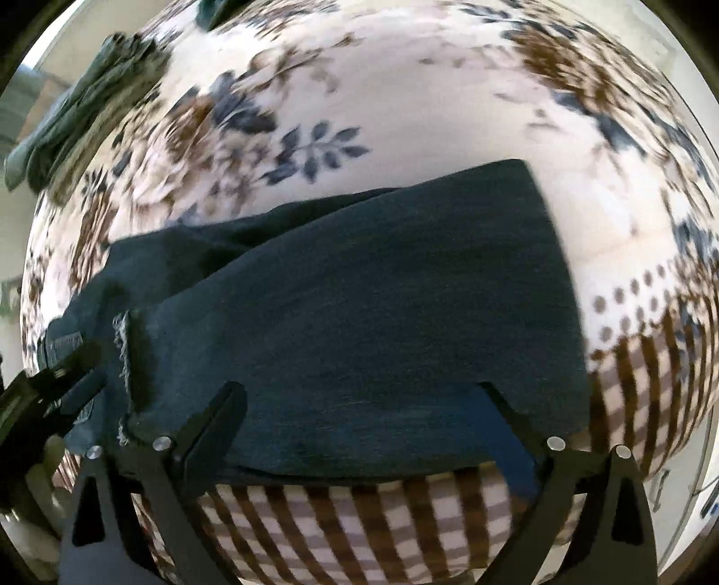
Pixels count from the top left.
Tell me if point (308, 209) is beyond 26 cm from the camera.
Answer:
no
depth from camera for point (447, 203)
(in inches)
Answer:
5.0 in
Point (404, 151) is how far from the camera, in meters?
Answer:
0.162 m
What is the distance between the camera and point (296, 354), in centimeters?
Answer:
14.2 cm
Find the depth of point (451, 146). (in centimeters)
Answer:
15.6 cm
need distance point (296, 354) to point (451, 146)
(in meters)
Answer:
0.170 m
